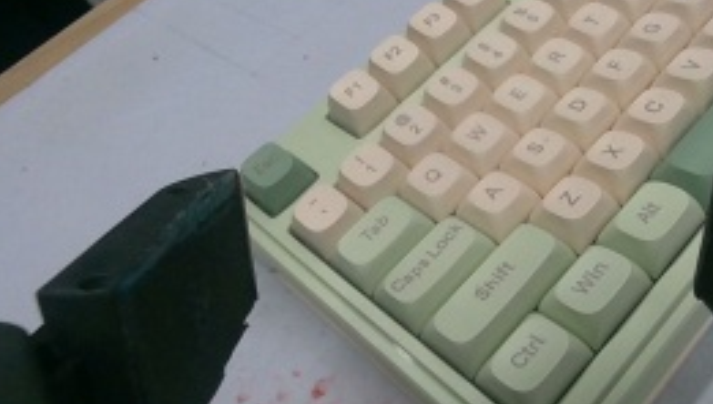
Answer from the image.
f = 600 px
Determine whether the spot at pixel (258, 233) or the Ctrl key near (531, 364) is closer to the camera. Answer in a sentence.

In this photo, of the spot at pixel (258, 233) and the Ctrl key near (531, 364), the one closer to the camera is the Ctrl key near (531, 364).

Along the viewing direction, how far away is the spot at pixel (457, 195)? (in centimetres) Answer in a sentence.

The spot at pixel (457, 195) appears at a camera distance of 16.6 cm.

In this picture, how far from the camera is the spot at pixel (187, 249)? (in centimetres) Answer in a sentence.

In camera coordinates, the spot at pixel (187, 249) has a depth of 8.7 cm.

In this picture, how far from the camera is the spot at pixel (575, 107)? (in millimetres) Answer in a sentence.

Relative to the camera, the spot at pixel (575, 107) sits at a depth of 166 mm.

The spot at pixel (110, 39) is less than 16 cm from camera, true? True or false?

false

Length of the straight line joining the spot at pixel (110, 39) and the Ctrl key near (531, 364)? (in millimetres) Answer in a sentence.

As the crow flies, the spot at pixel (110, 39) to the Ctrl key near (531, 364) is 353 mm.

